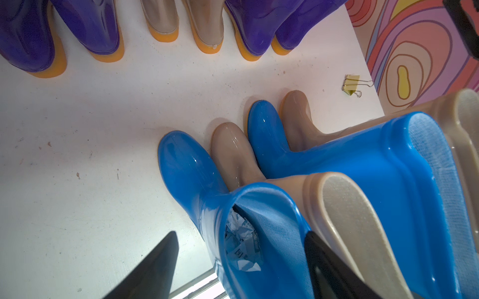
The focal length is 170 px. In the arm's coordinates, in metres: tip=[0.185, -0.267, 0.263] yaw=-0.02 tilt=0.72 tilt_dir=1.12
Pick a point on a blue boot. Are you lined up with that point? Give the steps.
Blue boot: pixel (386, 156)
Where the gripper would land, going straight down: (197, 196)
Offset right in the image ~ 0.124 m
Offset up in the image ~ 0.049 m
Image right, in the arm's axes = (cos(yaw), sin(yaw)) = (cos(-0.02), sin(-0.02)) = (1.000, -0.020)
Image up, in the arm's axes = (-sin(yaw), cos(yaw)) = (0.020, 1.000)
Move = offset right * image right + offset up * image up = 0.124 * (1.000, -0.020) + 0.049 * (0.020, 1.000) = (0.125, 0.047) m
Target = tip + move = (0.185, -0.267) + (0.125, 0.047) = (0.310, -0.220) m
Length of the move = sqrt(0.125**2 + 0.047**2) = 0.134 m
Lined up (within 0.02 m)? 0.134 >= 0.02, so no
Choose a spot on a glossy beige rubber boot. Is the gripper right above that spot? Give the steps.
Glossy beige rubber boot: pixel (160, 13)
Where the gripper would land, going straight down: (197, 196)
Offset right in the image ~ -0.078 m
Offset up in the image ~ 0.289 m
Image right, in the arm's axes = (cos(yaw), sin(yaw)) = (cos(-0.02), sin(-0.02)) = (1.000, -0.020)
Image up, in the arm's axes = (-sin(yaw), cos(yaw)) = (0.020, 1.000)
Move = offset right * image right + offset up * image up = -0.078 * (1.000, -0.020) + 0.289 * (0.020, 1.000) = (-0.072, 0.291) m
Target = tip + move = (0.185, -0.267) + (-0.072, 0.291) = (0.113, 0.024) m
Length of the move = sqrt((-0.072)**2 + 0.291**2) = 0.300 m
Lined up (within 0.02 m)? 0.300 >= 0.02, so no
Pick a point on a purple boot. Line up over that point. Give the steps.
Purple boot: pixel (313, 10)
Where the gripper would land, going straight down: (197, 196)
Offset right in the image ~ 0.192 m
Offset up in the image ~ 0.330 m
Image right, in the arm's axes = (cos(yaw), sin(yaw)) = (cos(-0.02), sin(-0.02)) = (1.000, -0.020)
Image up, in the arm's axes = (-sin(yaw), cos(yaw)) = (0.020, 1.000)
Move = offset right * image right + offset up * image up = 0.192 * (1.000, -0.020) + 0.330 * (0.020, 1.000) = (0.199, 0.326) m
Target = tip + move = (0.185, -0.267) + (0.199, 0.326) = (0.384, 0.059) m
Length of the move = sqrt(0.199**2 + 0.326**2) = 0.382 m
Lined up before moving (within 0.02 m)? 0.382 >= 0.02, so no
